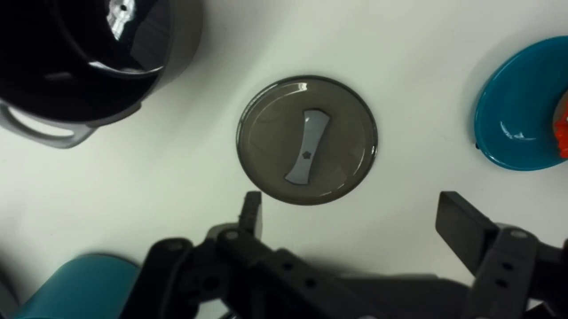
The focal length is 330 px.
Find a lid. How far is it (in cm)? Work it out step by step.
Pixel: (306, 140)
Edge pixels: (237, 140), (377, 140)
Size in the image = 377 - 237 = 140 px
Real size: about 11.1 cm
Distance from the camera = focal length * real size / size in the image = 330 * 11.1 / 140 = 26.2 cm
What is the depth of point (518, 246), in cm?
10.6
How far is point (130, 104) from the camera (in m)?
0.169
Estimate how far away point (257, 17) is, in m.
0.222
